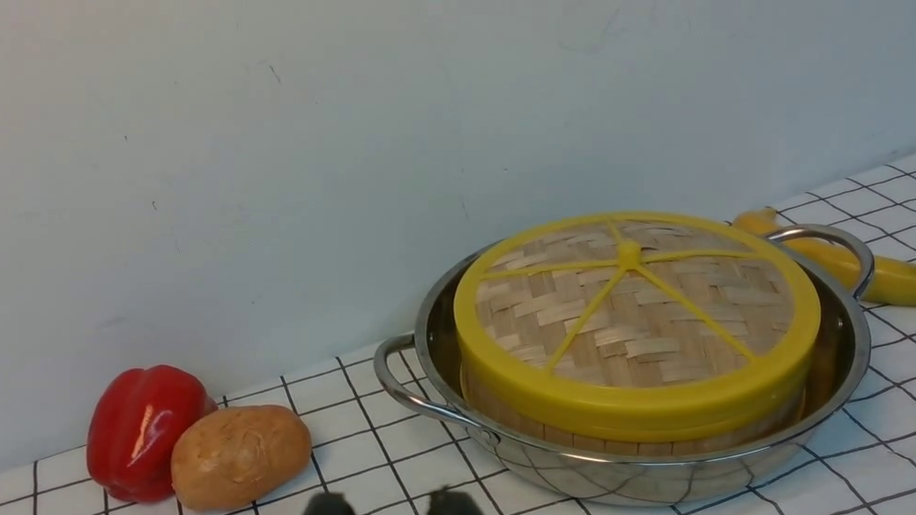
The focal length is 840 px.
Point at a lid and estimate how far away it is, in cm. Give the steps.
Location: (639, 313)
Edge pixels: (457, 326), (817, 326)
Size in the image = 817 − 457 = 360 px
True size ≈ 20.4 cm
Distance from the camera = focal length × true size ÷ size in the image = 840 × 20.4 ÷ 360 = 47.6 cm
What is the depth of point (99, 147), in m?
0.540
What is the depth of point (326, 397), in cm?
62.7
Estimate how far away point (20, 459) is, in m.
0.634
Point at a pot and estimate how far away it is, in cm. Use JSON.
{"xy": [594, 476], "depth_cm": 46.0}
